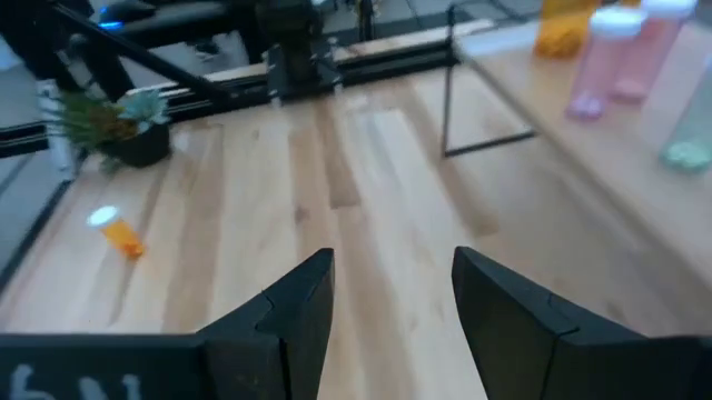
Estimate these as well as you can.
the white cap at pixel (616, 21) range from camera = 20.2 cm
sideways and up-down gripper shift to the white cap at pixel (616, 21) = right by 13.4 cm, then up by 8.0 cm
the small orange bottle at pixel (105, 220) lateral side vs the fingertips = left
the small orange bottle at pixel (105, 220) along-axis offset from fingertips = 23.0 cm
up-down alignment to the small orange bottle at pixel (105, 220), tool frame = down by 8.7 cm
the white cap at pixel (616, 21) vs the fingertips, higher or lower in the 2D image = higher
